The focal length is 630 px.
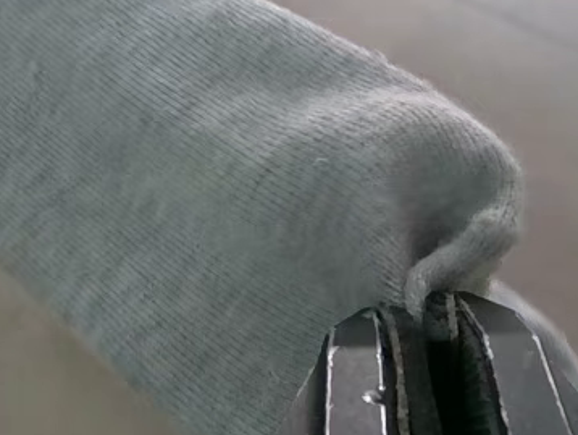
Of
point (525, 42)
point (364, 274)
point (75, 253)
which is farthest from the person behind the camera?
point (525, 42)

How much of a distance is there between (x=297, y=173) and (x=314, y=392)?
0.044 meters

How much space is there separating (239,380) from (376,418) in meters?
0.047

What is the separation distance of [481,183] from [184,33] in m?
0.066

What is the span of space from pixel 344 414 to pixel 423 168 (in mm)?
48

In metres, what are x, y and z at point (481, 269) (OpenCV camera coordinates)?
(0.029, 0.008, 0.093)

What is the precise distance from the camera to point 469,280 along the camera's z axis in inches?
3.65

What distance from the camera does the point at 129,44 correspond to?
0.132m

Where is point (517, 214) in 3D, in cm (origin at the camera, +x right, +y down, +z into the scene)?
(3.6, -0.1, 9.7)

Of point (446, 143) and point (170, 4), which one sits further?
point (170, 4)

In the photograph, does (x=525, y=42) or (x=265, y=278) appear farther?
(x=525, y=42)

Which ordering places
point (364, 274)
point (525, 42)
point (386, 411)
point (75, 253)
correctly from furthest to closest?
1. point (525, 42)
2. point (75, 253)
3. point (364, 274)
4. point (386, 411)

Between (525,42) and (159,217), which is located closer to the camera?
(159,217)

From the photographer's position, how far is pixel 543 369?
68mm

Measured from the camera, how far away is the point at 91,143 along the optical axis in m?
0.131

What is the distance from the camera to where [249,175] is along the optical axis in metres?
0.111

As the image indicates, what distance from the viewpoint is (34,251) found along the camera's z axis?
5.29 inches

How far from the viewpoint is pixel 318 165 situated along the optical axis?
103mm

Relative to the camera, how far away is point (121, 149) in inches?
5.04

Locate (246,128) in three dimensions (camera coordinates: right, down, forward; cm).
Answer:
(-0.7, -1.6, 11.5)

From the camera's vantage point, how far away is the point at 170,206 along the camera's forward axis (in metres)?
0.120

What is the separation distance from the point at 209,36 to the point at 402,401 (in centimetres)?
8.6

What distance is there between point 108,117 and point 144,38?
0.017 m
